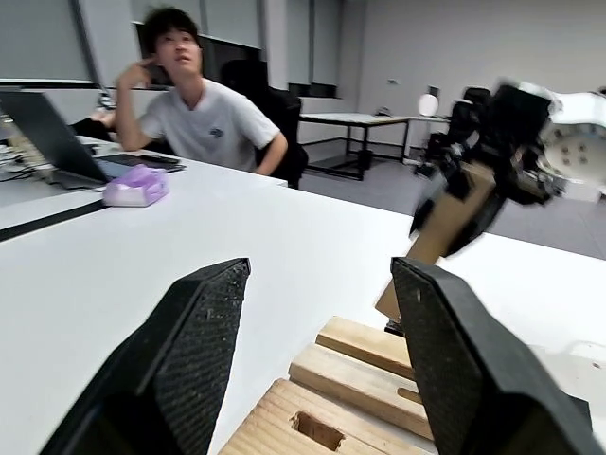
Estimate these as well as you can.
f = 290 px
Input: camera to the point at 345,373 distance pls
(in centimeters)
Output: 25.2 centimetres
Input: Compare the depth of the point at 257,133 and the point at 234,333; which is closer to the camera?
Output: the point at 234,333
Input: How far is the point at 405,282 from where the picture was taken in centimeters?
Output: 8.8 centimetres
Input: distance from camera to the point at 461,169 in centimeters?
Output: 19.9 centimetres
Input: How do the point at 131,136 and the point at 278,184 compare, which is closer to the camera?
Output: the point at 278,184
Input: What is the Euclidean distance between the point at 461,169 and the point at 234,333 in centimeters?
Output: 18.7 centimetres
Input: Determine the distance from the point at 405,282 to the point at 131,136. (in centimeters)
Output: 120.5 centimetres
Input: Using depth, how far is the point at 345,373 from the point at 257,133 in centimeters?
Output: 100.7 centimetres
